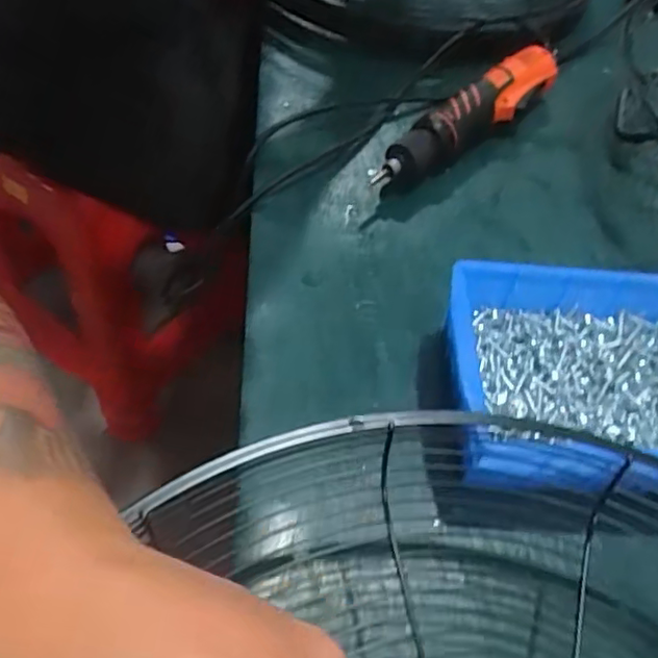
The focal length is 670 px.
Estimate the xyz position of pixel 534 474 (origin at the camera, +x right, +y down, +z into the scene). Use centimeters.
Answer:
(11.9, 8.4, 38.7)

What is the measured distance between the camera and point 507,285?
17.28 inches

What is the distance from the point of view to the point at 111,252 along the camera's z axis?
100.8 centimetres

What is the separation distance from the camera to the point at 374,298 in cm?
47.8

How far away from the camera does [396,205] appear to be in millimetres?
538

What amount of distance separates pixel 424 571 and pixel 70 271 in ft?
2.85

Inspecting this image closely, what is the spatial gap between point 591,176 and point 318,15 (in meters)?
0.32

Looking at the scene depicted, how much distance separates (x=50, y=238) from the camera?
3.286 ft

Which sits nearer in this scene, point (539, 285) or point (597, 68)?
point (539, 285)

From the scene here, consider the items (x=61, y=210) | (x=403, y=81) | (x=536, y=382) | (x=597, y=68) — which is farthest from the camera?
(x=61, y=210)

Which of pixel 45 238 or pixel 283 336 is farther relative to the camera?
pixel 45 238

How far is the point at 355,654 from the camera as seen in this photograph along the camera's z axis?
0.34 m

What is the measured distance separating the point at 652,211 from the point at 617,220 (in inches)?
1.52

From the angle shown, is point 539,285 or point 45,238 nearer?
point 539,285

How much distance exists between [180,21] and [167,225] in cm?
25.6

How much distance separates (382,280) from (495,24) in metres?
0.37

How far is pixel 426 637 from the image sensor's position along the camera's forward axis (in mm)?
342

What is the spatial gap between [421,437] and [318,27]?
0.48m

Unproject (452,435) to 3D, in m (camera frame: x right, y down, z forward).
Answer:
(0.073, 0.063, 0.393)

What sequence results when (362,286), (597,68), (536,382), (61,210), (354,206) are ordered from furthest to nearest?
1. (61,210)
2. (597,68)
3. (354,206)
4. (362,286)
5. (536,382)

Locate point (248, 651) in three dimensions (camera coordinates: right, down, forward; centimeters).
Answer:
(-1.7, 6.9, 14.3)

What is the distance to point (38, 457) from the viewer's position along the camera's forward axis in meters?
0.20

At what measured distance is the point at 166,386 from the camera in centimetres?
115.4
